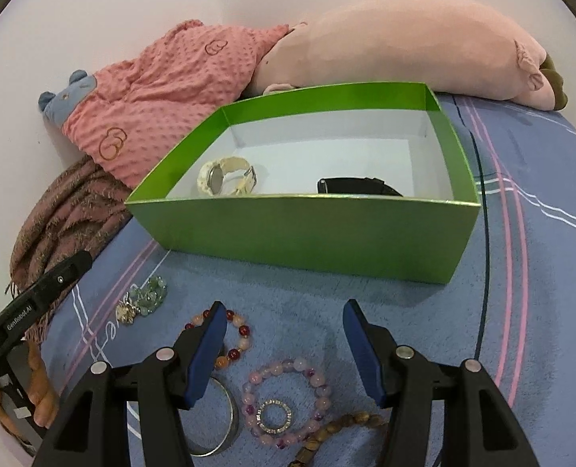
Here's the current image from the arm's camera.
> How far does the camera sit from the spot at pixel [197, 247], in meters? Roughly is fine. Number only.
0.21
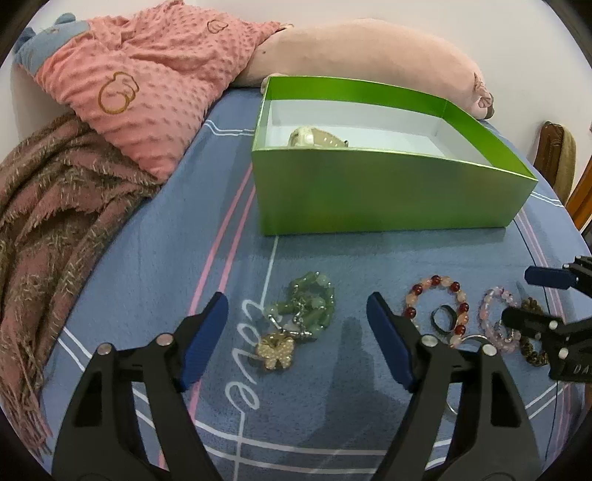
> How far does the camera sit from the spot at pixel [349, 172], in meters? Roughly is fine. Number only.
0.12
